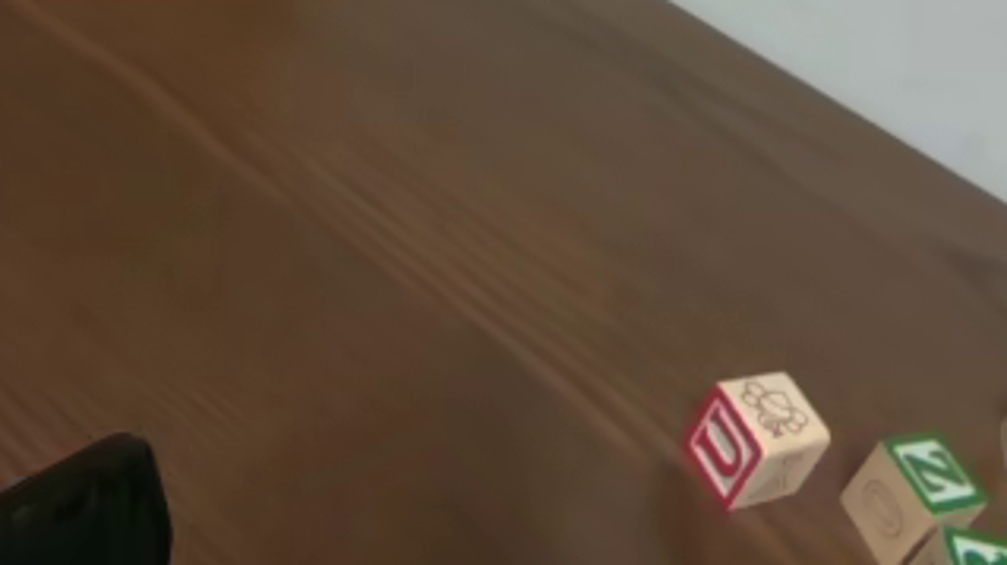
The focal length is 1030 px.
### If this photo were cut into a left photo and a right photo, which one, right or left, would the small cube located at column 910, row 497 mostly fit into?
Right

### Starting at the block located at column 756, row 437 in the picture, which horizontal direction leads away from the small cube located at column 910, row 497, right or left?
Left

